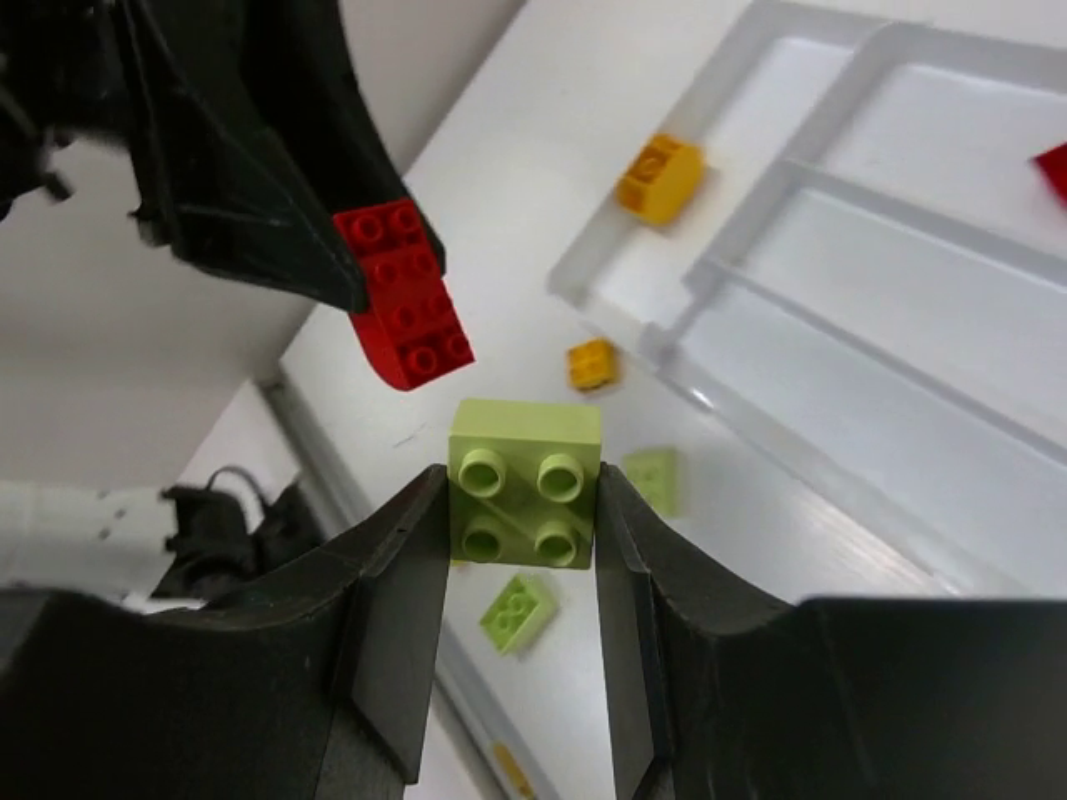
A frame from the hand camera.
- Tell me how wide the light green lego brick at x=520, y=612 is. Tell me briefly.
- About 36 millimetres across.
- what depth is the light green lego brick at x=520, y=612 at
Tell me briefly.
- 440 millimetres or so.
